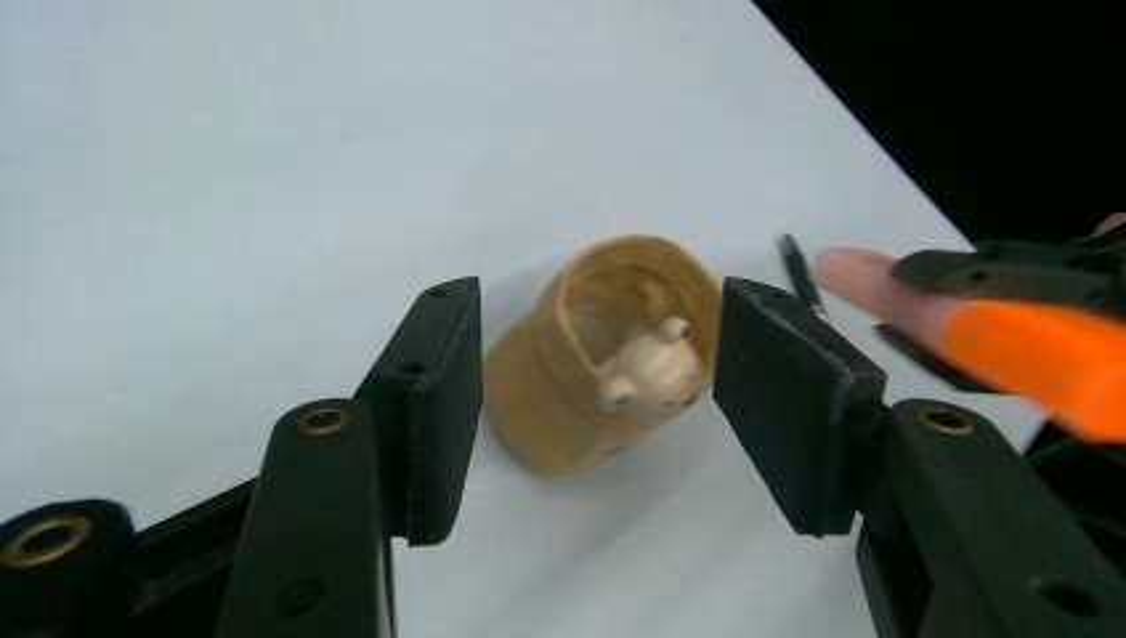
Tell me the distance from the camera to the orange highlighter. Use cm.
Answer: 14.5 cm
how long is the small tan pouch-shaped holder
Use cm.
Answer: 10.6 cm
